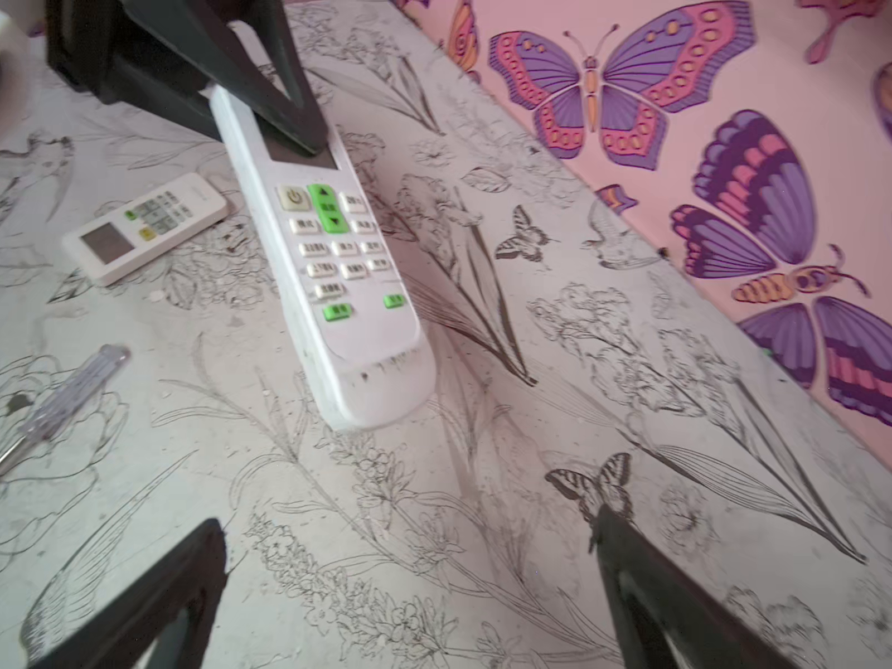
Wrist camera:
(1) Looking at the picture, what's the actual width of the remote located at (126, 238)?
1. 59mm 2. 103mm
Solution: 1
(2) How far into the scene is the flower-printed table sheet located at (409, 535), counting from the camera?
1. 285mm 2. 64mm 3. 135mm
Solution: 1
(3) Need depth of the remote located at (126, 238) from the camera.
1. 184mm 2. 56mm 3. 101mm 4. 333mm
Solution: 4
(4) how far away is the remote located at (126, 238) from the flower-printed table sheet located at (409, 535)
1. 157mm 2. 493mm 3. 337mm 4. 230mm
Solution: 3
